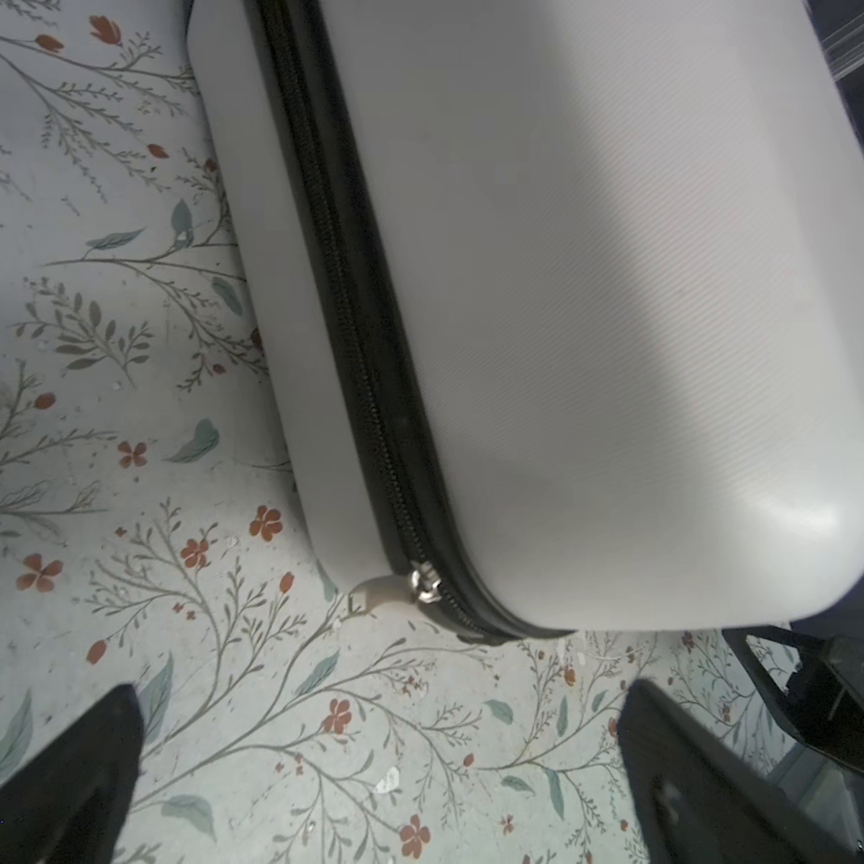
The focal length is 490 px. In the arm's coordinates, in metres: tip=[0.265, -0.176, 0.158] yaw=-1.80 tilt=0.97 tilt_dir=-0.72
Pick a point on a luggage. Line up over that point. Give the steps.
Luggage: at (612, 385)
Going straight down, the gripper lands at: (182, 664)
Gap right in the image ≈ 0.039 m
Gap up in the image ≈ 0.061 m
Image right, in the arm's axes = (cos(yaw), sin(yaw)) = (cos(-1.80), sin(-1.80)) = (-0.227, -0.974)
Image up, in the arm's axes = (-sin(yaw), cos(yaw)) = (0.974, -0.227)
Move = gap right × image right + gap up × image up = 0.039 × (-0.227, -0.974) + 0.061 × (0.974, -0.227) = (0.051, -0.052) m
Goal = tip + move = (0.265, -0.176) + (0.051, -0.052) = (0.316, -0.228) m
Distance to move = √(0.051² + (-0.052)²) = 0.073 m
Lined up already (within 0.02 m)? 0.073 ≥ 0.02, so no
